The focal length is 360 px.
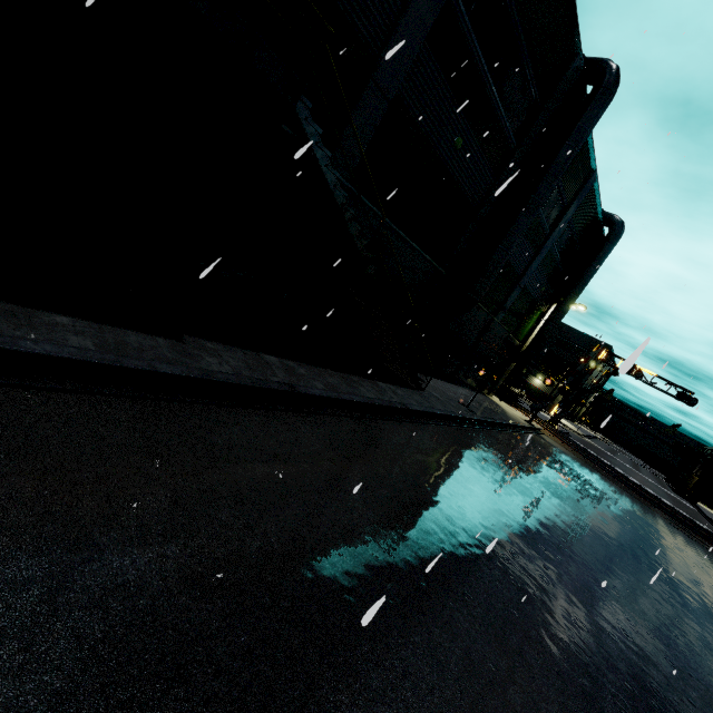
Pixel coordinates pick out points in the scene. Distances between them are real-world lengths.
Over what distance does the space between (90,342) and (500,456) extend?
13586mm

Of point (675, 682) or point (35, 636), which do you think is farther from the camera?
point (675, 682)

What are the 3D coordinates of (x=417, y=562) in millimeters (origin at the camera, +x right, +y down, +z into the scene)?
(888, 3007, 5215)

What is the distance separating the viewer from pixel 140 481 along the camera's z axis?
386 cm

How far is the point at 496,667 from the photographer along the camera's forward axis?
423cm

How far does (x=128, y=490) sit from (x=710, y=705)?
9.80 metres

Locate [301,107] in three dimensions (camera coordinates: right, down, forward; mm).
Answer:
(-1008, -4551, 6516)

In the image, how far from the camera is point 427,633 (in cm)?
414

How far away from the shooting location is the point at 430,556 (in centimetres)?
552

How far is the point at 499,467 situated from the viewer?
12398mm

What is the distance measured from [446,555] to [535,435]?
22.9 m

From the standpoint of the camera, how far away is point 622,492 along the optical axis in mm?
23172

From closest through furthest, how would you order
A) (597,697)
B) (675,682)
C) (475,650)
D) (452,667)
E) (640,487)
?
(452,667) → (475,650) → (597,697) → (675,682) → (640,487)

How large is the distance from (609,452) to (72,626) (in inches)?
2687

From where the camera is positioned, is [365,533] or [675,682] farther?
[675,682]

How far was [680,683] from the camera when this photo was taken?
6.16 m

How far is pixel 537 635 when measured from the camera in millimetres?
5207

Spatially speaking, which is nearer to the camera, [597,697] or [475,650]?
[475,650]

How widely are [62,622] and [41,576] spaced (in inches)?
15.7

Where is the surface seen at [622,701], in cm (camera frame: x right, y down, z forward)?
(367, 476, 493)

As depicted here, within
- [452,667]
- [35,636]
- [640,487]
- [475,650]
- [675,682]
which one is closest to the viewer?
[35,636]

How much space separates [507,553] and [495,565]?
2.78 ft

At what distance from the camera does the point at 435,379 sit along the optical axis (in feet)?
69.2
